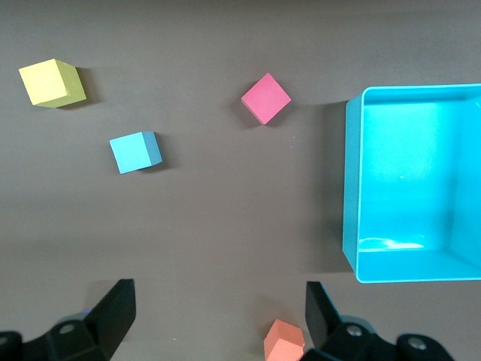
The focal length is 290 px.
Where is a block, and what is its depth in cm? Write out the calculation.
Pixel: (52, 83)
Endpoints: (45, 61), (59, 106)
Span in the image = sqrt((59 - 45)^2 + (106 - 61)^2) = 47 px
Physical span: about 7.7 cm
Distance from the camera = focal length * physical span / span in the image = 290 * 7.7 / 47 = 47.5 cm
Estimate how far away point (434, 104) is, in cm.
53.2
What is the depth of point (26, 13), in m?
0.514
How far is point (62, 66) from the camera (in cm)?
48.2
